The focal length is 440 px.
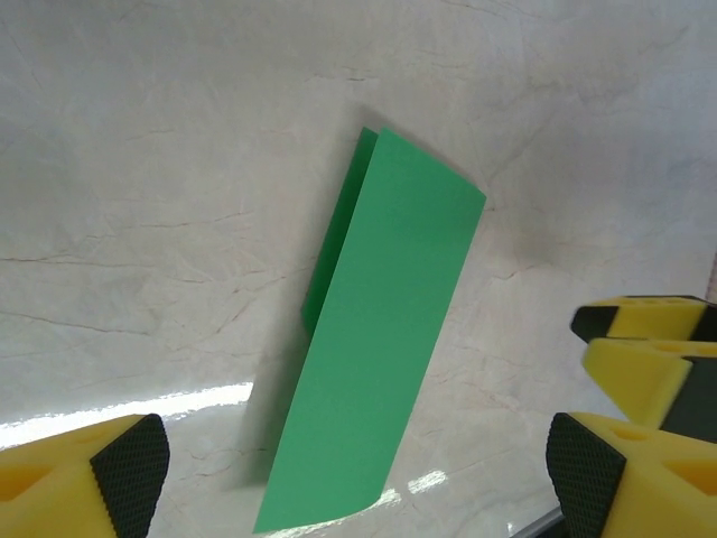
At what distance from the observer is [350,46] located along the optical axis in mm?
197

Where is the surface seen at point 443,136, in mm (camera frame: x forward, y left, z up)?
(241, -50, 74)

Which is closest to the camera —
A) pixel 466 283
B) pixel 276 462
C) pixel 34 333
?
pixel 34 333

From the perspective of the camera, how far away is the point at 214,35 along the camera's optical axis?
16.3 cm

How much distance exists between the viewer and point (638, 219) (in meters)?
0.408

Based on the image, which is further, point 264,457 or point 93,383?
point 264,457

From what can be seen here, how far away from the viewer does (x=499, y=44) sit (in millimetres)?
253

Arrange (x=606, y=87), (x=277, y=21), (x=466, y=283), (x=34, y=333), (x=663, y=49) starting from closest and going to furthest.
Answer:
1. (x=34, y=333)
2. (x=277, y=21)
3. (x=466, y=283)
4. (x=606, y=87)
5. (x=663, y=49)

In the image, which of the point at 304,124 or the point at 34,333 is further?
the point at 304,124

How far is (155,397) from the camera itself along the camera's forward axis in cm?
17.6

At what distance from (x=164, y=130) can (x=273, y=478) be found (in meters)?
0.153

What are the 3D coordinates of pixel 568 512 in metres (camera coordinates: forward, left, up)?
(0.086, -0.043, -0.048)

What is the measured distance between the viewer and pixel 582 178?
1.098ft

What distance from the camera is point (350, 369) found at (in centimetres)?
21.9

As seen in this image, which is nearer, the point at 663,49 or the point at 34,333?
the point at 34,333

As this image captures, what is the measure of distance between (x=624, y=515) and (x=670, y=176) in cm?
47.4

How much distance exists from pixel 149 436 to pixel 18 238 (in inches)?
3.80

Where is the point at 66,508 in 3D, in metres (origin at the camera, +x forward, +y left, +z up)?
(0.063, 0.042, -0.035)

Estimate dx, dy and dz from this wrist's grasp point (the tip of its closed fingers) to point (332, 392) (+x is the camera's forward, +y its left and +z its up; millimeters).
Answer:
(121, 10, -24)

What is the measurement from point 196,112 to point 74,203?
54 mm

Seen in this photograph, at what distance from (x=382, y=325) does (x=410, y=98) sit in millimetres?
117

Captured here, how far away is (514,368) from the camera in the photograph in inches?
13.06

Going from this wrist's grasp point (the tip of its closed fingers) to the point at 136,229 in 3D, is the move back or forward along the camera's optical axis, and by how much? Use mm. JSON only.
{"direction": "forward", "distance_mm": 67}

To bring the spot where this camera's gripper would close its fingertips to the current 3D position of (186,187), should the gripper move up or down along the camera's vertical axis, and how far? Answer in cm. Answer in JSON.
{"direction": "up", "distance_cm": 6.7}

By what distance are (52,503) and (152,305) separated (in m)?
0.115

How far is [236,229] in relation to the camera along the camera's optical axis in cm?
18.3

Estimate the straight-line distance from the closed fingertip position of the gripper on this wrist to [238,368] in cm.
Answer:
11.6
